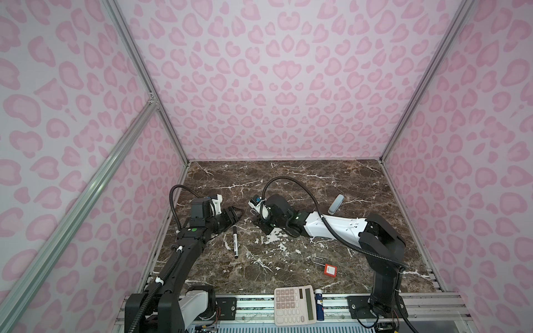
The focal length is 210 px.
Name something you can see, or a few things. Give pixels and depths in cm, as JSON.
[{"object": "aluminium front rail", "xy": [253, 309], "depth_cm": 76.1}, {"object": "blue white glue stick", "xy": [319, 309], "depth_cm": 72.4}, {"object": "pink white calculator", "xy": [293, 306], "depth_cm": 73.7}]
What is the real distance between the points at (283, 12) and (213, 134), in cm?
63.9
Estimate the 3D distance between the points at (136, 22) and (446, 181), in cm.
132.7
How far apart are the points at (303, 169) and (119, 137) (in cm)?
85.1
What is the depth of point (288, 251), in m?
0.886
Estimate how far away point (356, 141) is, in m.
1.175
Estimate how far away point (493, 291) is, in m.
0.656
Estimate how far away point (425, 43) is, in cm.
81.1
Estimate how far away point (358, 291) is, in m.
0.787
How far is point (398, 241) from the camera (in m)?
0.506
